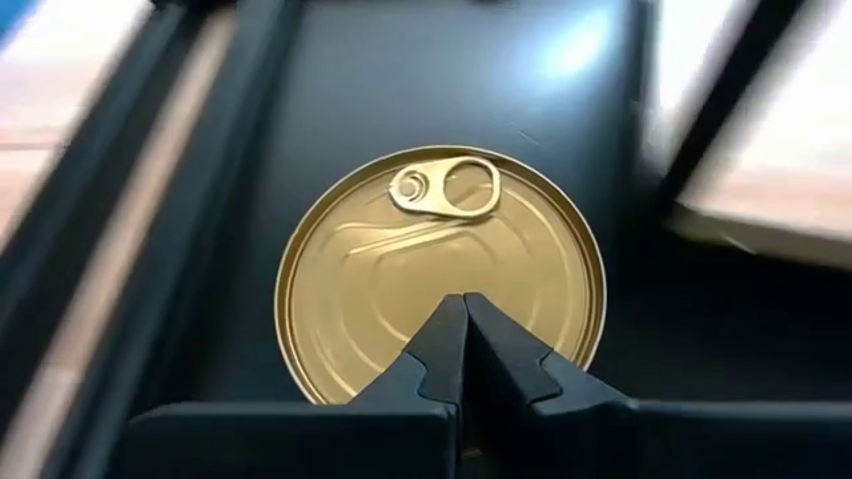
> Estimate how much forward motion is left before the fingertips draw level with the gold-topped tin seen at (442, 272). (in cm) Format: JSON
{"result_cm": 1.1}
